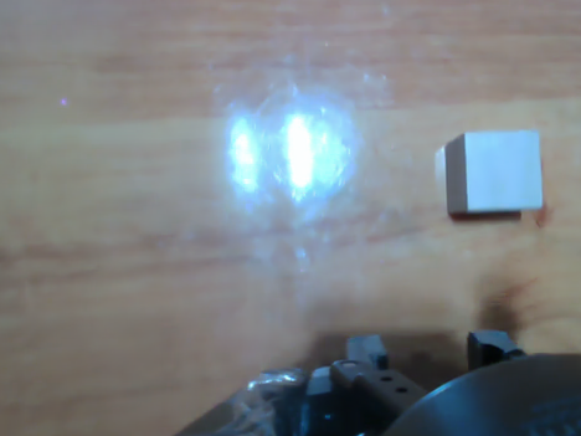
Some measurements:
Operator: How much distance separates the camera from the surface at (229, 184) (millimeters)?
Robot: Around 409 millimeters.
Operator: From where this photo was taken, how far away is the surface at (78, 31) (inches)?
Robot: Around 16.4 inches.
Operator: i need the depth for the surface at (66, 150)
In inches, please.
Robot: Around 16.3 inches.
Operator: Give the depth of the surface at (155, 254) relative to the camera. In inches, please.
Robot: Around 16.1 inches.
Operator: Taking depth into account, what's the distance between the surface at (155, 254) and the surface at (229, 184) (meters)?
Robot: Around 0.072 meters.
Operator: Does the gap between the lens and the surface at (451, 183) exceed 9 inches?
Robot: Yes.
